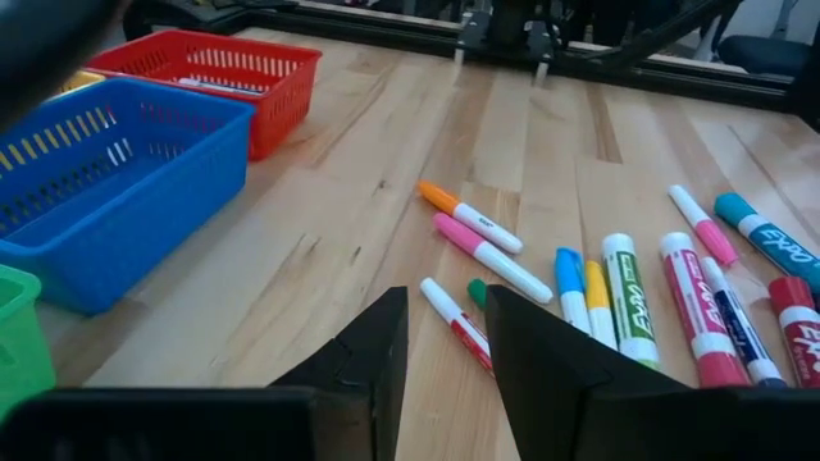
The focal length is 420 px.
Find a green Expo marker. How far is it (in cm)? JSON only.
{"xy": [633, 324], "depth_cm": 20.4}
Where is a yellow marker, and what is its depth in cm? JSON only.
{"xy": [602, 325], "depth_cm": 21.0}
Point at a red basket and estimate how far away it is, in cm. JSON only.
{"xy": [269, 69], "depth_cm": 37.2}
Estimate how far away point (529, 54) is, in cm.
51.7
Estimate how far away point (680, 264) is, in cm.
24.4
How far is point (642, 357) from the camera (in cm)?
19.0
